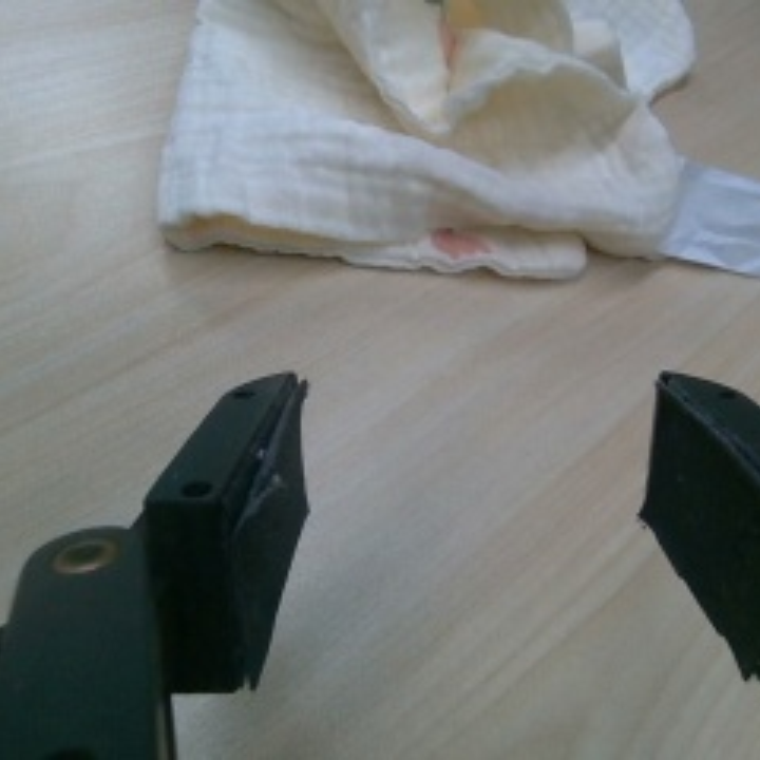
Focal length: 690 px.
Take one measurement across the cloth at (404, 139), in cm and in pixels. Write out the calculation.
Physical span ≈ 15.2 cm
Edges: (169, 139), (669, 139)
Apparent span = 669 - 169 = 500 px
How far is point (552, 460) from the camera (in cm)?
17.1
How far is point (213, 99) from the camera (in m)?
0.209
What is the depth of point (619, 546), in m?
0.162
